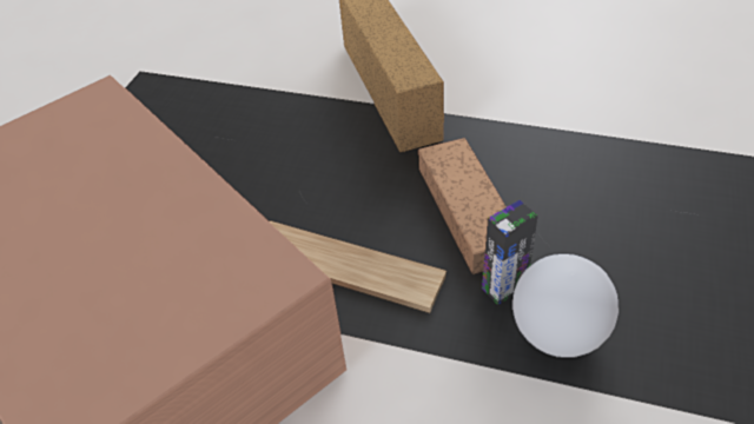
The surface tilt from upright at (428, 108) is 0°.
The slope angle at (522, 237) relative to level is 90°.
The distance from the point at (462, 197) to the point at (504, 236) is 8.0 cm.
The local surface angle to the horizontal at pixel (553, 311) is 48°.
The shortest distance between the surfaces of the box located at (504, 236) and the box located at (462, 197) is 0.6 cm.
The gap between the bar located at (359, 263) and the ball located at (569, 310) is 4.7 cm.
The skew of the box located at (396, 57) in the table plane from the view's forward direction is 14°.
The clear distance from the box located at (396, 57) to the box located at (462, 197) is 2.1 cm.
